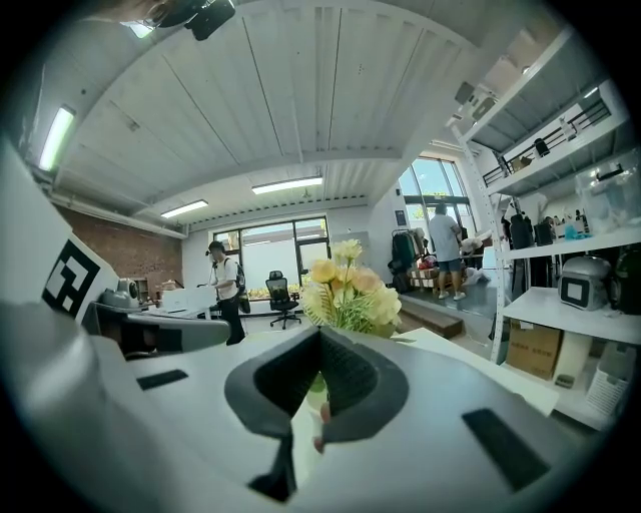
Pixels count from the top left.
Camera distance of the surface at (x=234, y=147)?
It's roughly 1.67 m from the lens.
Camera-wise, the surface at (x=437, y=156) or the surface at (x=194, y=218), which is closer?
The surface at (x=194, y=218) is closest.
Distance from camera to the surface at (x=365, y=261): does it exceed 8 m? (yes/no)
no
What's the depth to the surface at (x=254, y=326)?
2.99 m from the camera.
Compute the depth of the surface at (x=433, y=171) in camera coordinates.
About 4.18 m from the camera.
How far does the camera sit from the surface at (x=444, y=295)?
The camera is 1.98 m from the surface at (x=444, y=295).
